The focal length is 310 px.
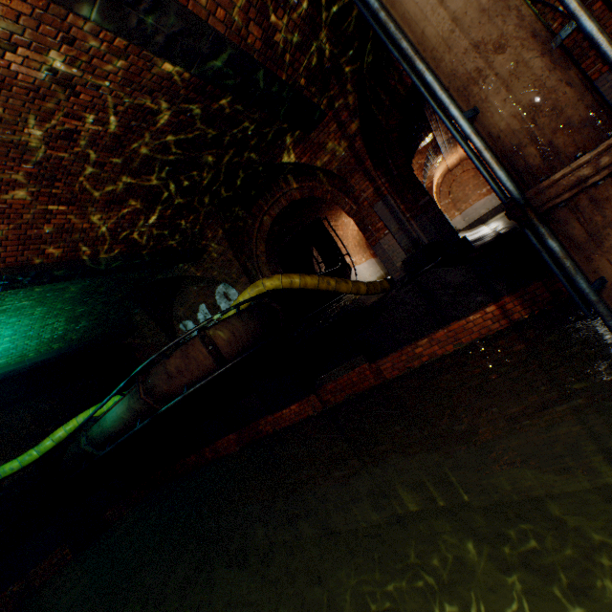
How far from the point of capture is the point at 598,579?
4.50m

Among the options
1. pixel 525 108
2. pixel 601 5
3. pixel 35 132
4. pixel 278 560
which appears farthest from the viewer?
pixel 278 560

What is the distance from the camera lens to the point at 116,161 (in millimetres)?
5168

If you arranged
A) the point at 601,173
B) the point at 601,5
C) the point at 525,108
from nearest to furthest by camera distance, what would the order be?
the point at 601,173 < the point at 525,108 < the point at 601,5

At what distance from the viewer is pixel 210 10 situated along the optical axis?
12.1 ft

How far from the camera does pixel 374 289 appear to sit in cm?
886

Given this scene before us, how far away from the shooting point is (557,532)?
5180 millimetres

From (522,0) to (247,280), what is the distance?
27.4ft

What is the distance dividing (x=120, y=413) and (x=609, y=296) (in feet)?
31.6

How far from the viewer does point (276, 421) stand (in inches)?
321

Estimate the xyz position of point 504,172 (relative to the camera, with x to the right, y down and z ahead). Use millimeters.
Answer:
(1982, -1333, 3057)

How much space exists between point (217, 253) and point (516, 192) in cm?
809

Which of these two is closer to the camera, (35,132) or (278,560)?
(35,132)

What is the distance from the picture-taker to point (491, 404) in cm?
558

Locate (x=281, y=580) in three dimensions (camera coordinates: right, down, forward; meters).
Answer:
(-0.67, 7.58, 8.44)

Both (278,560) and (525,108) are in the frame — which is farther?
(278,560)

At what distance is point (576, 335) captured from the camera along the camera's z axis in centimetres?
477

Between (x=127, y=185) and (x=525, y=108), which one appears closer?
(x=525, y=108)

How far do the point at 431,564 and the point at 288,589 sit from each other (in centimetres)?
420

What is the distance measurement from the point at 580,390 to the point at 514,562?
3213 mm

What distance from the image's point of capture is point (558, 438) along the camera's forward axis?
522 centimetres

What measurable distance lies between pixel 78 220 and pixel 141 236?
149 cm

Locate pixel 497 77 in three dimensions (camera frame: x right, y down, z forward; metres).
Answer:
(1.86, -2.21, 2.96)
